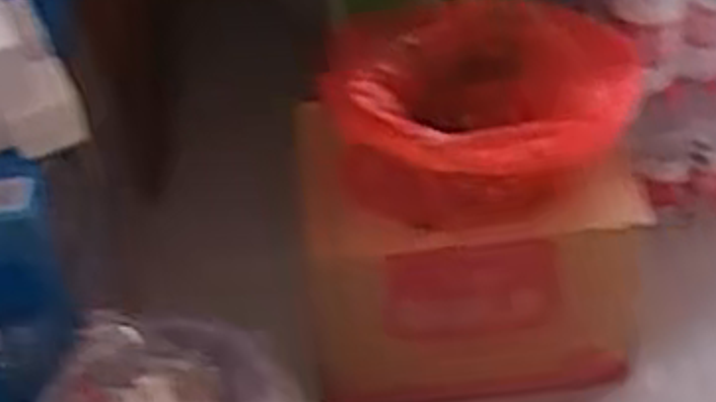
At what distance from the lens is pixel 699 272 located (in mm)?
1999

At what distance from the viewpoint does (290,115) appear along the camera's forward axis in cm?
167.1

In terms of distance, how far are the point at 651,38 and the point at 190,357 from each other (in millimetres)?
669

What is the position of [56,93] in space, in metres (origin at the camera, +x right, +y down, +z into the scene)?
(-0.291, -0.104, 1.328)

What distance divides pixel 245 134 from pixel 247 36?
0.492 feet

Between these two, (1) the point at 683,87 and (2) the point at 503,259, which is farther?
(1) the point at 683,87

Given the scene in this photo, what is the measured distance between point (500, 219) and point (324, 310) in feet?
0.937

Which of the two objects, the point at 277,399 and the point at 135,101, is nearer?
the point at 277,399

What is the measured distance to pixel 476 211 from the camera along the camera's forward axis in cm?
142.1

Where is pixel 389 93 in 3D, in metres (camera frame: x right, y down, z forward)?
(0.032, -0.110, 1.398)

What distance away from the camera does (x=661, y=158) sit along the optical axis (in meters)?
1.702

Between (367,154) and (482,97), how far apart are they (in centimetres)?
16.7

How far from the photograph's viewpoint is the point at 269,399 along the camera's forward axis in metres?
1.381

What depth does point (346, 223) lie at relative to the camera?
5.006 ft

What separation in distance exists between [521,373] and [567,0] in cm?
44.6

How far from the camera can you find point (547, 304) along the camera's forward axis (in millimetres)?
1505

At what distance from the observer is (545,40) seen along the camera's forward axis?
1.502m

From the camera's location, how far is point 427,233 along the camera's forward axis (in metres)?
1.447

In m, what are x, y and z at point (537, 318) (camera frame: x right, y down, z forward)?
(0.202, 0.132, 1.524)

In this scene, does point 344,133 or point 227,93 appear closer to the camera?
point 344,133

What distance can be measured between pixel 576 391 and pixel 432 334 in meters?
0.215
